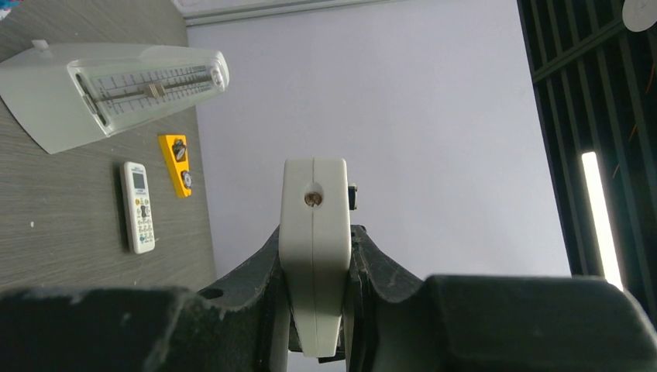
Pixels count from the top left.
**Sanity check: how long is the remote control really?**
131 millimeters

**How far does the remote control lie from the point of view of this shot?**
479 millimeters

